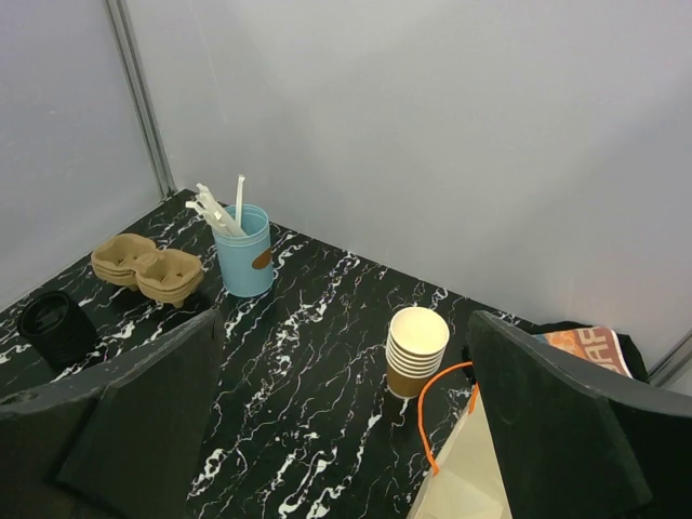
<question>Compute the position of the brown pulp cup carrier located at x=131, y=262 relative to the camera in metres. Axis convention: x forward, y left, z up.</question>
<answer>(0.869, 0.452, 0.004)</answer>
<question>In metres, what is the displacement from the camera's optical center to the black ribbed cup? Use the axes x forward, y left, z up.</question>
<answer>(0.696, 0.491, -0.099)</answer>
